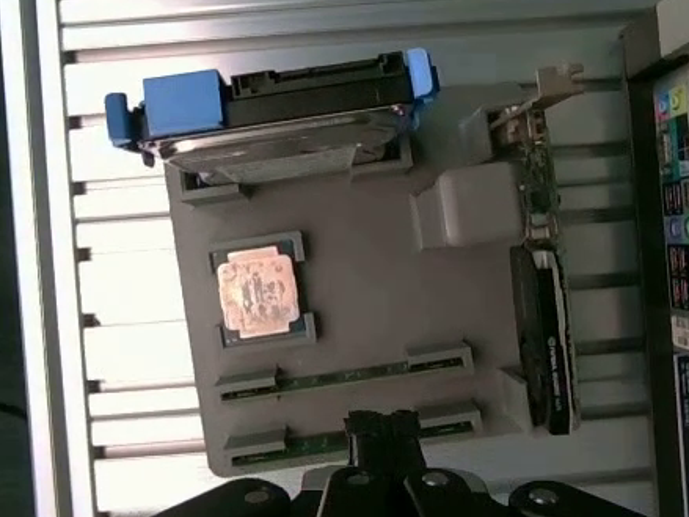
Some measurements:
- range the tray @ x=360, y=293 to the ram @ x=313, y=440: 8.9 cm
- Euclidean the hard drive @ x=283, y=129–pixel x=333, y=392: 19.2 cm
- the tray @ x=360, y=293 camera distance: 36.3 cm
- direct distance pixel x=226, y=288–pixel x=40, y=321: 11.9 cm
- camera range to the ram @ x=313, y=440: 35.9 cm
- pixel x=421, y=305–pixel x=55, y=473 distance: 24.2 cm
- pixel x=421, y=305 camera depth: 36.3 cm
